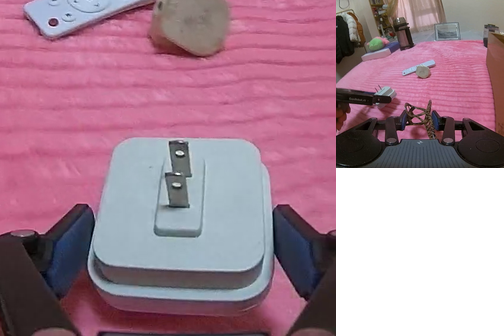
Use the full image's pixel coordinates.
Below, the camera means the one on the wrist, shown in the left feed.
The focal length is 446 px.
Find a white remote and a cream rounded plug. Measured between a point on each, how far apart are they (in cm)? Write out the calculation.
White remote: at (115, 2), depth ≈ 30.9 cm
Cream rounded plug: at (193, 18), depth ≈ 29.1 cm
Difference across the image ≈ 5.7 cm
Depth difference = 30.9 − 29.1 = 1.8 cm
Distance = √(difference across the image² + depth difference²) = √(5.7² + 1.8²) = 6.0 cm
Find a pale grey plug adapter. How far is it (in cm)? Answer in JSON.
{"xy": [180, 227], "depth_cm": 12.8}
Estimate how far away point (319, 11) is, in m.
0.38
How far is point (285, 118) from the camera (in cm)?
27.1
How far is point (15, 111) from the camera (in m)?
0.23
